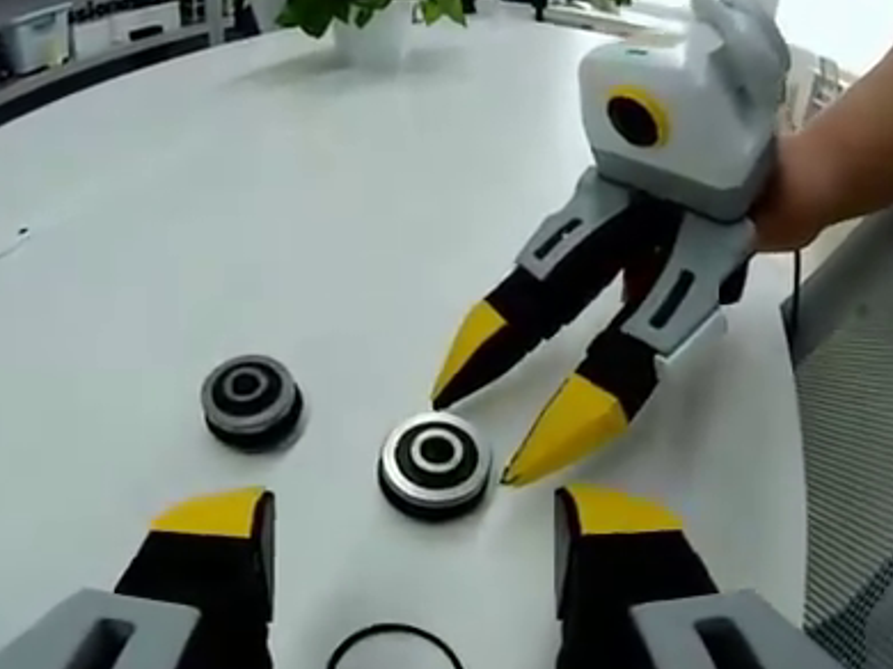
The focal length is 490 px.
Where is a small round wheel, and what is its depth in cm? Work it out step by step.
Position in the image: (436, 459)
Opposite edges: (378, 467), (491, 467)
Size in the image = 491 - 378 = 113 px
Real size ≈ 4.2 cm
Depth = focal length * real size / size in the image = 490 * 4.2 / 113 = 18.2 cm
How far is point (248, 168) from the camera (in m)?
0.420
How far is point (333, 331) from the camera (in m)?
0.251
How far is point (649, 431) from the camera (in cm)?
20.4
